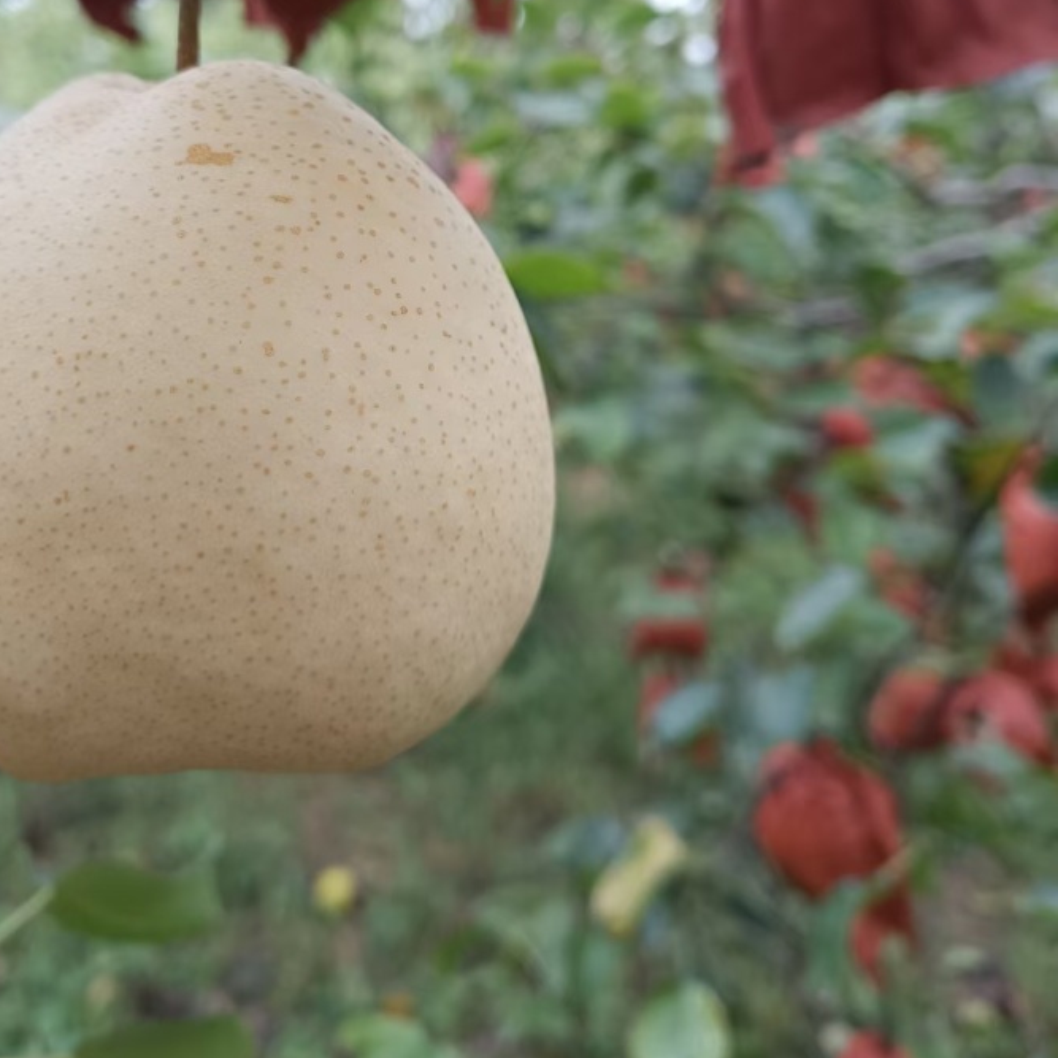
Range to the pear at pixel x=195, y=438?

0.252 meters

